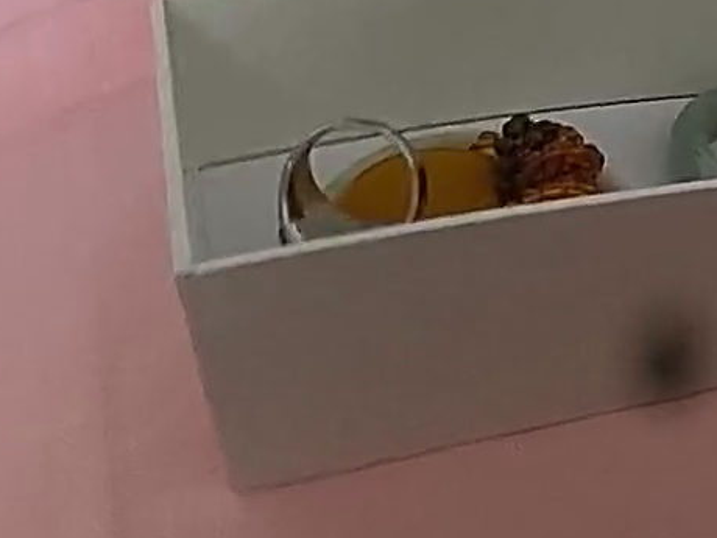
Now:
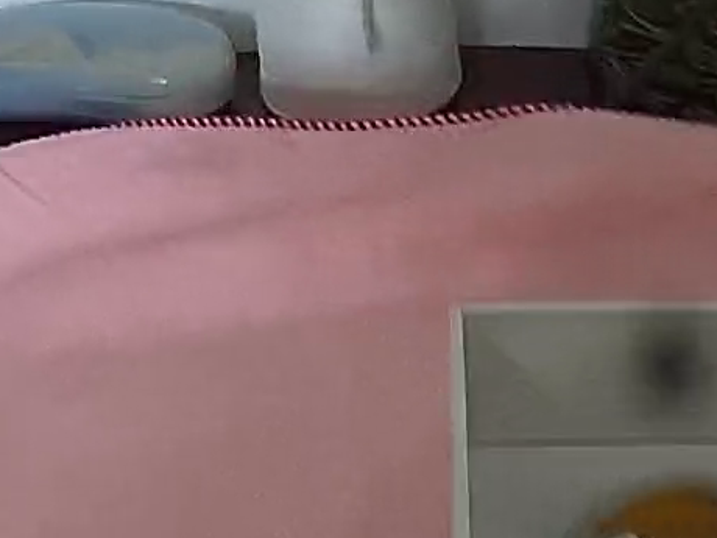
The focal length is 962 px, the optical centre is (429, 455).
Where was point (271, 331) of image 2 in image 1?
[0, 135]
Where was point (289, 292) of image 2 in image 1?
[14, 98]
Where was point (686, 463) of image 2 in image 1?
[436, 145]
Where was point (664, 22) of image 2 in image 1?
out of view
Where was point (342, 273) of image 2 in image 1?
[64, 70]
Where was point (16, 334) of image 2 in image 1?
out of view
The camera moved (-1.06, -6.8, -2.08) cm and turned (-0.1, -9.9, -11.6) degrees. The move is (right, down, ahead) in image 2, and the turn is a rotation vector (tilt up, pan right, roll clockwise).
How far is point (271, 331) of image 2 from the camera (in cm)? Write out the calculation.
In image 1: (0, 135)
Lens distortion: too large to triangulate
Estimated depth ≈ 26.2 cm
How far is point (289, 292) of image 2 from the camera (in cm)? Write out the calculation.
In image 1: (14, 98)
Lens distortion: too large to triangulate
Estimated depth ≈ 26.7 cm
